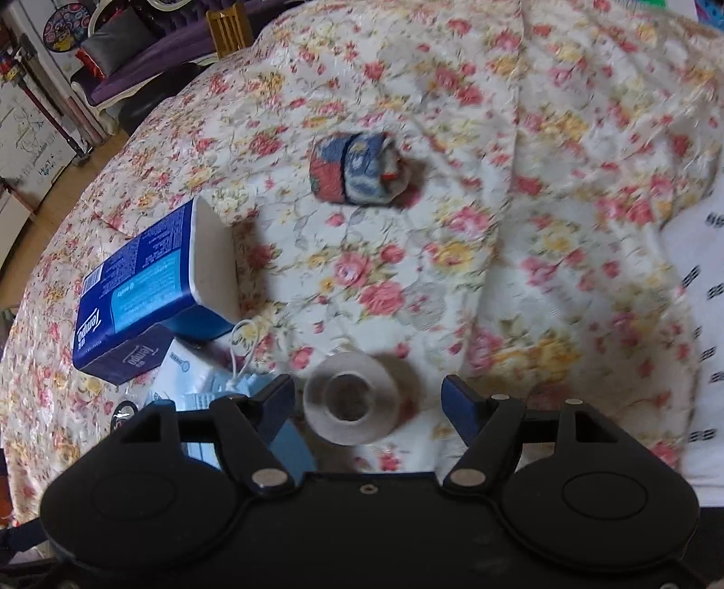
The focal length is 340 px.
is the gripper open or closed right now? it's open
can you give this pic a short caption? A gripper hovers over a floral cloth with a roll of tape, a tissue pack and a few other small things on it.
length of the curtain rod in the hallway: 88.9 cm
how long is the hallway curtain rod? The hallway curtain rod is 88.9 cm long.
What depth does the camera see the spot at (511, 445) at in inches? 2.6
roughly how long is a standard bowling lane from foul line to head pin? about 18.3 metres (60 feet)
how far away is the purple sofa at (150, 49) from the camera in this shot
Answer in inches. 41.0
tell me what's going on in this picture A black gripper is held above a flowery cloth scattered with a roll of tape, a blue and white tissue pack, a light blue face mask and a small bundled-up item, with a purple sofa in the background.
